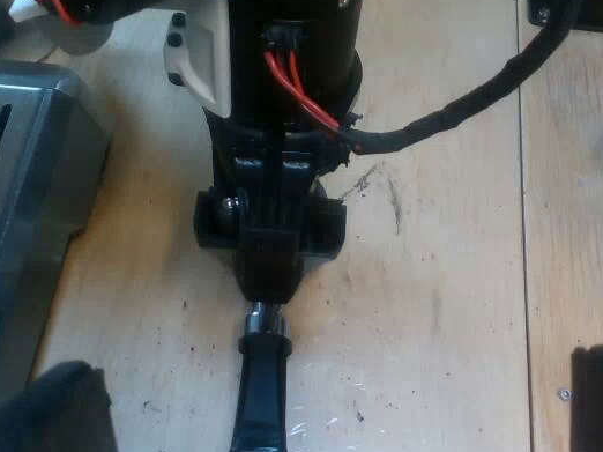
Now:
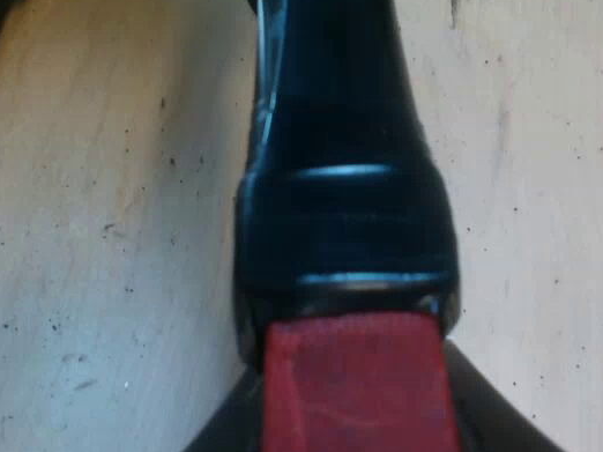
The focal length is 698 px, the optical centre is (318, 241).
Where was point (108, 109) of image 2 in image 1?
[144, 312]
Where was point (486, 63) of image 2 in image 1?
[423, 260]
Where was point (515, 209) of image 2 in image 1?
[448, 374]
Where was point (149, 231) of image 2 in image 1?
[176, 405]
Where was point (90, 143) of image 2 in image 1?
[132, 339]
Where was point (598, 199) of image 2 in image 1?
[510, 363]
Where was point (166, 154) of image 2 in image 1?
[188, 344]
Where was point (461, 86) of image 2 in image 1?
[404, 279]
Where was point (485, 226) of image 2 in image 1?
[425, 388]
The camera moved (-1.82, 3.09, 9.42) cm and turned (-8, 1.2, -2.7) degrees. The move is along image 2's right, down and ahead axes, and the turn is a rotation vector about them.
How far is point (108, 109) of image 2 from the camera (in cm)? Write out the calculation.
In image 1: (144, 312)
Lens distortion: small
Without the rotation = (144, 312) rotated by (8, -1.2, 2.7) degrees = (128, 206)
Shift in y = 206 - 109 = 97 px
Pixels from centre = 206 - 241 = -35 px
Depth = (focal length * move down - pixels from centre * move ahead) / shift = (698 * 3.09 - (-35) * 9.42) / 97 = (2156.82 - (-329.7)) / 97 = 2486.52 / 97 = 25.6 cm
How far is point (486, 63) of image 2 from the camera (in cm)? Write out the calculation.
In image 1: (423, 260)
Lens distortion: small
Without the rotation = (423, 260) rotated by (8, -1.2, 2.7) degrees = (410, 167)
Shift in y = 167 - 63 = 104 px
Pixels from centre = 167 - 241 = -74 px
Depth = (focal length * move down - pixels from centre * move ahead) / shift = (698 * 3.09 - (-74) * 9.42) / 104 = (2156.82 - (-697.08)) / 104 = 2853.9 / 104 = 27.4 cm
